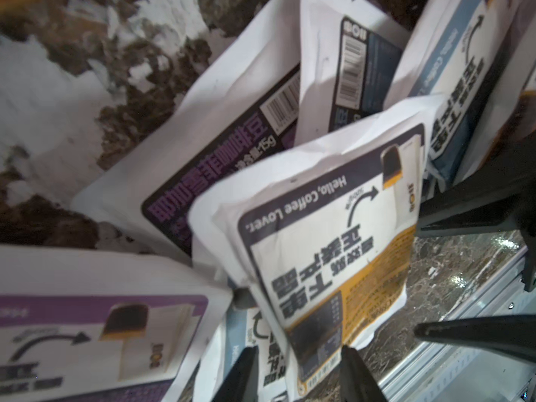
planar gripper move to the orange-labelled white puffy pouch at (323, 258): Right by 0.008m; up by 0.036m.
measured depth of the orange-labelled white puffy pouch at (323, 258): 0.088m.
